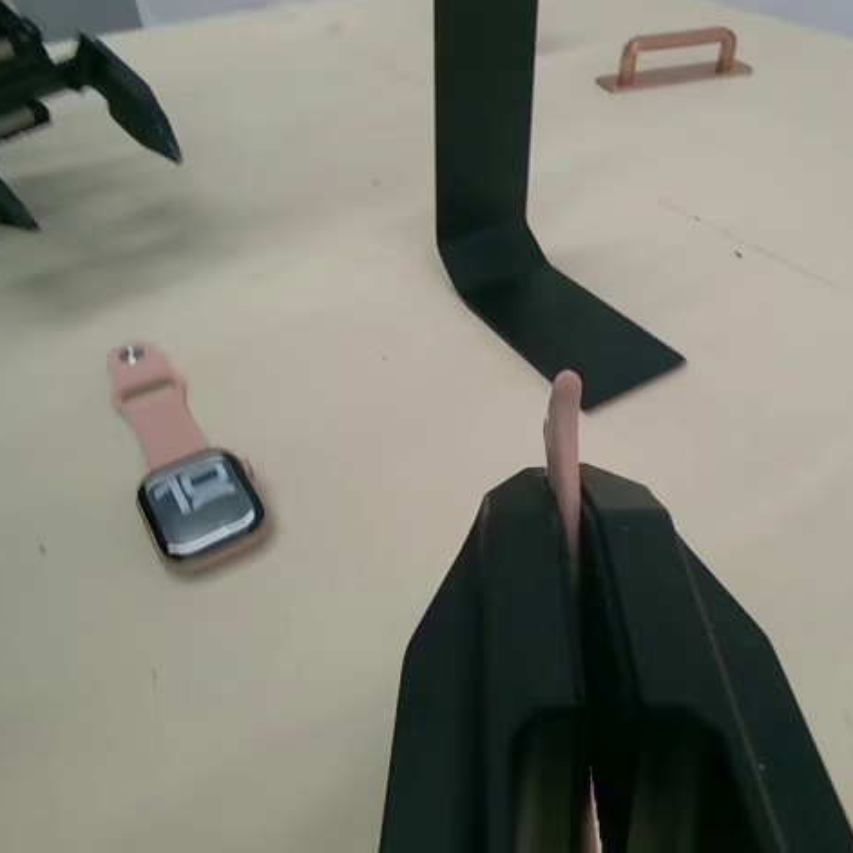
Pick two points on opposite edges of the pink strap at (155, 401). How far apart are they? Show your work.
True size ≈ 2.3 cm
Edge pixels: (123, 414), (184, 391)
Size in the image = sqrt((184 - 123)^2 + (414 - 391)^2) = 65 px
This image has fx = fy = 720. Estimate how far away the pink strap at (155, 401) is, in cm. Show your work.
Depth = focal length * true size / size in the image = 720 * 2.3 / 65 = 25.5 cm
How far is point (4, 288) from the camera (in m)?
0.329
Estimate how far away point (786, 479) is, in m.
0.247
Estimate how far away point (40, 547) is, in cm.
22.7
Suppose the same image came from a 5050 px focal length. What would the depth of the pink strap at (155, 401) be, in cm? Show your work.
Depth = focal length * true size / size in the image = 5050 * 2.3 / 65 = 178.7 cm
